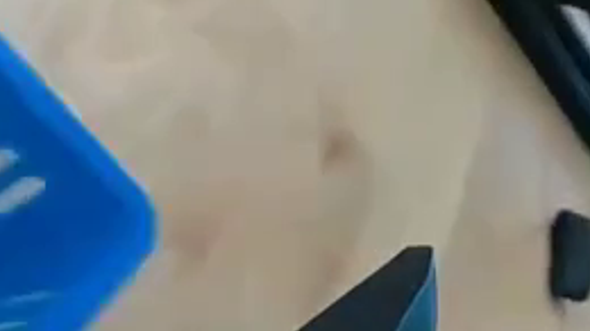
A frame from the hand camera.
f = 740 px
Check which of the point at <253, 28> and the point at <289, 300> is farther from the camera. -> the point at <253, 28>
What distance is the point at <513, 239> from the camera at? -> 37.8 centimeters
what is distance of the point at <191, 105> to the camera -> 25.0 centimeters
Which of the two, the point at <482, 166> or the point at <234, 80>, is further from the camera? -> the point at <482, 166>
